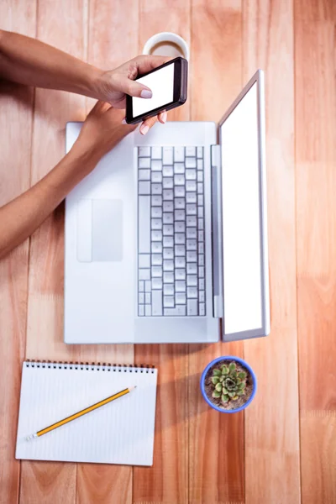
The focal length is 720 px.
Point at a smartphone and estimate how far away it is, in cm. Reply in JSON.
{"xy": [161, 91], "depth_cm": 98.1}
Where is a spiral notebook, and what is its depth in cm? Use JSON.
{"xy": [94, 427], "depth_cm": 114.6}
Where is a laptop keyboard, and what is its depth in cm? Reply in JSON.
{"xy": [170, 232], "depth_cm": 111.4}
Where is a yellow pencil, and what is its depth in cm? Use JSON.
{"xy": [80, 413], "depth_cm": 113.9}
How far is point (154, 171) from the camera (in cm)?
111.8
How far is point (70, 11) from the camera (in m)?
1.187
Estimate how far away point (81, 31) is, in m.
1.186
